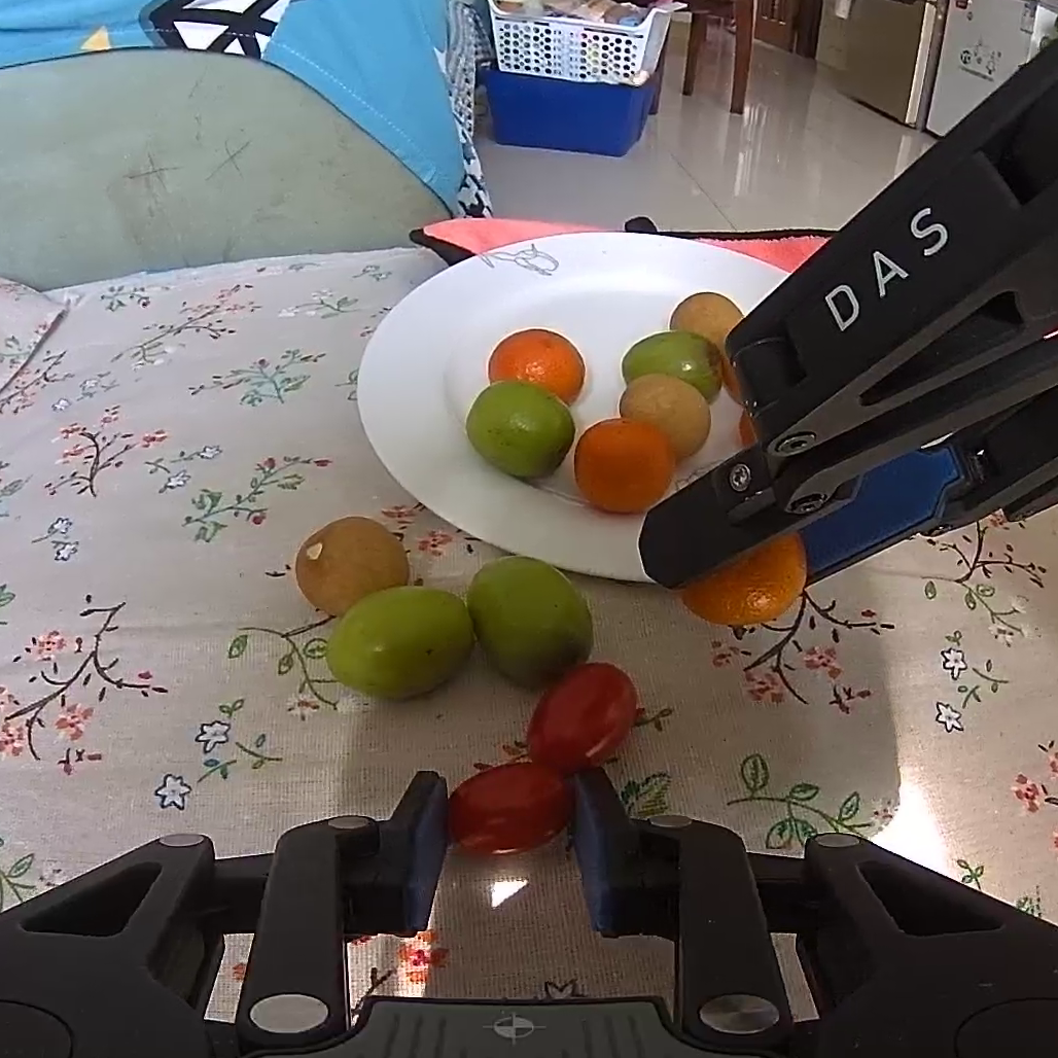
Imagine someone sliding the green fruit @ (x=529, y=615) over to the tan round fruit @ (x=352, y=560). Right or left, in the image?
=> Left
Pretend the robot grabs the red tomato @ (x=587, y=713) and brings it to the tan round fruit @ (x=352, y=560). Does the gripper carry it left or right in the frame?
=> Left
Can you confirm whether the green fruit @ (x=529, y=615) is narrower than 1.4 cm? Yes or no?
=> No
